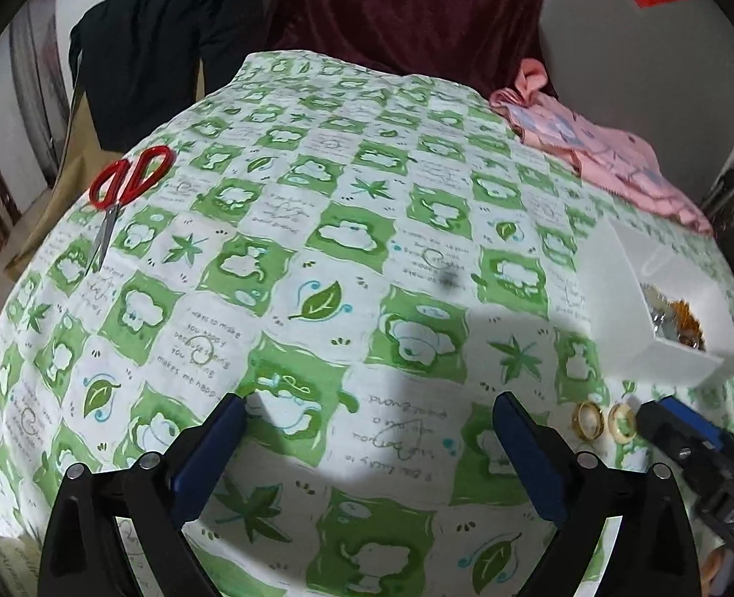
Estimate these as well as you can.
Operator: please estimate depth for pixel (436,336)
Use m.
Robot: 0.138 m
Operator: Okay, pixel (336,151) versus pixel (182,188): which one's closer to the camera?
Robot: Pixel (182,188)
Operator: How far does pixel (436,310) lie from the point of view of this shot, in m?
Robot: 0.146 m
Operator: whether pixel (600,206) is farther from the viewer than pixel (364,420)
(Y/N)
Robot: Y
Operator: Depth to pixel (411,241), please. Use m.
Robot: 0.171 m
